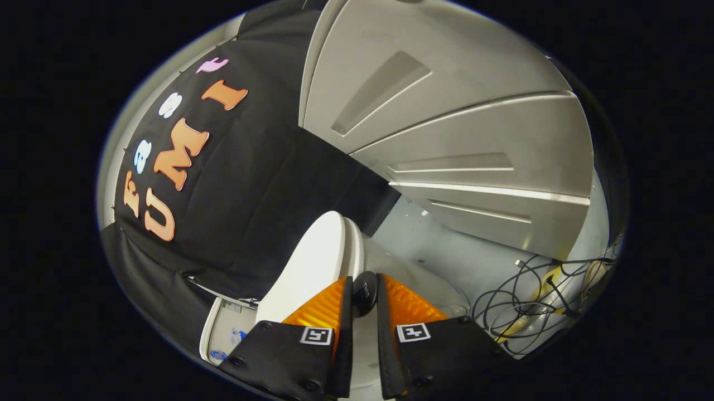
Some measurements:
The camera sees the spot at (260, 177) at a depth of 0.800 metres.
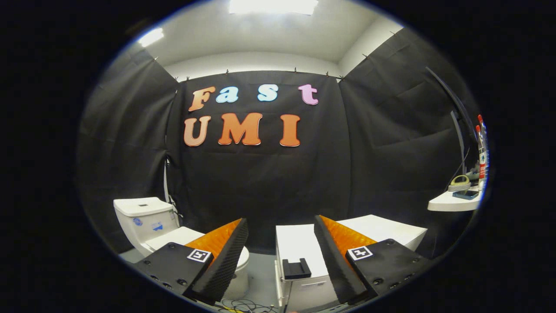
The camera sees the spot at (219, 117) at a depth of 1.182 metres.
